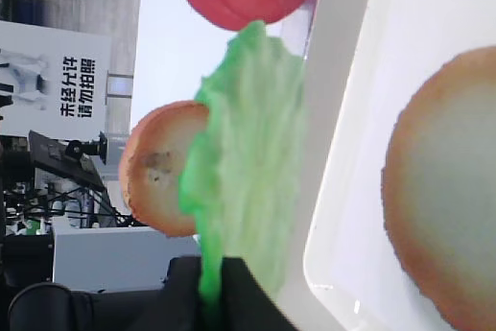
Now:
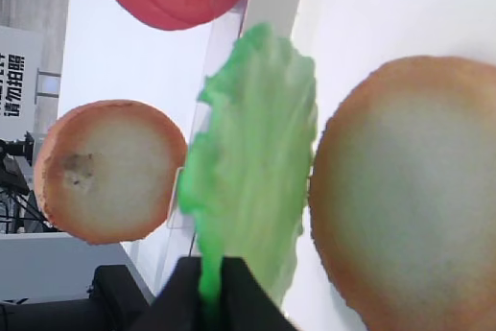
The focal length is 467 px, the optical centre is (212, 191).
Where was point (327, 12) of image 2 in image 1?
[397, 6]
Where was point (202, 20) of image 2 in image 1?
[272, 20]
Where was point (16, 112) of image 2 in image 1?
[89, 113]
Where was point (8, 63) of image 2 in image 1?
[80, 67]
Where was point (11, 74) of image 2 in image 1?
[83, 77]
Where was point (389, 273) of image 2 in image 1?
[464, 262]
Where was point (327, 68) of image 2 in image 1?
[398, 61]
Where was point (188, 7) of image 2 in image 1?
[258, 9]
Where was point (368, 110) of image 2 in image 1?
[441, 103]
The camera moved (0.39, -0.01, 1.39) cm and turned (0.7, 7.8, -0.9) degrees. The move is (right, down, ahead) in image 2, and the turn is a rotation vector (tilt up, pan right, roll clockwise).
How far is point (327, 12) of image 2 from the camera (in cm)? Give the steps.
In image 1: (397, 6)
Lens distortion: small
Corrected for the turn = (397, 6) rotated by (-0.7, -7.8, 0.9) degrees = (329, 23)
Disparity in y = 23 − 12 = 11 px
Pixels from centre = 23 − 191 = -168 px
Depth = (focal length × move down − pixels from centre × move ahead) ÷ disparity = (467 × (-0.01) − (-168) × 1.39) ÷ 11 = (-4.67 − (-233.52)) ÷ 11 = 228.85 ÷ 11 = 20.8 cm
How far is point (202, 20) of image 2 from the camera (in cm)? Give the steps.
In image 1: (272, 20)
Lens distortion: small
Corrected for the turn = (272, 20) rotated by (-0.7, -7.8, 0.9) degrees = (211, 28)
Disparity in x = 211 − 202 = 9 px, too small to triangulate
Depth by eye ≈ 24.1 cm
